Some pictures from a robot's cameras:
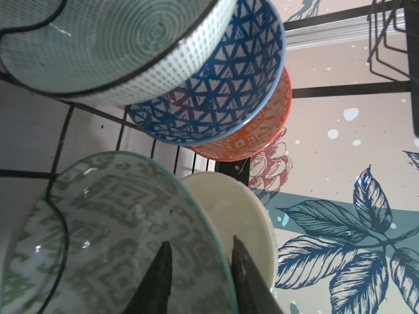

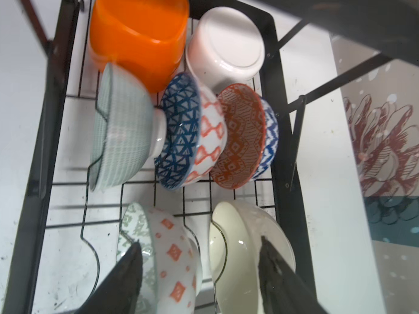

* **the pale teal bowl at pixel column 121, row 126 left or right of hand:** left
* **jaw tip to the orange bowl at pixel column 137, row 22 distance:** 7.4 in
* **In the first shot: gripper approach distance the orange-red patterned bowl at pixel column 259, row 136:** 3.9 in
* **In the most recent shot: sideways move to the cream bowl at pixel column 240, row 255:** right by 1.7 in
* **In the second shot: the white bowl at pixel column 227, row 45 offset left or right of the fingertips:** right by 1.4 in
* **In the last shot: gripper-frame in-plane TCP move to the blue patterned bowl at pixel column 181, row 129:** left by 0.7 in, up by 0.3 in
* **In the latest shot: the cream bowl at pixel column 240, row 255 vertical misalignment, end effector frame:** down by 5.1 in
